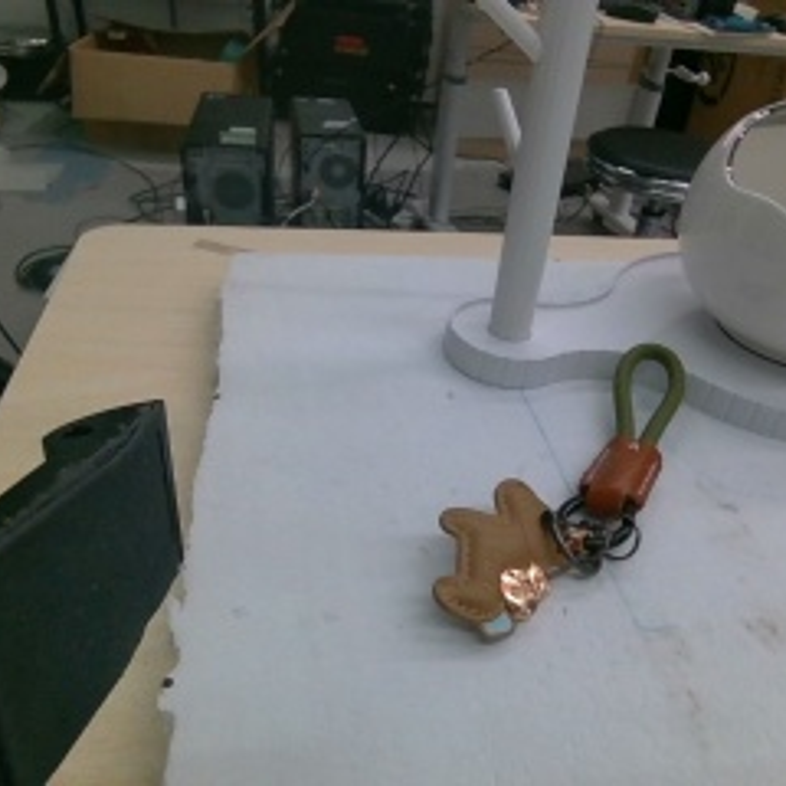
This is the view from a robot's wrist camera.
How far should the jaws open to grab the brown leather charm at 623,473? (Unit: cm) Format: JSON
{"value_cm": 2.3}
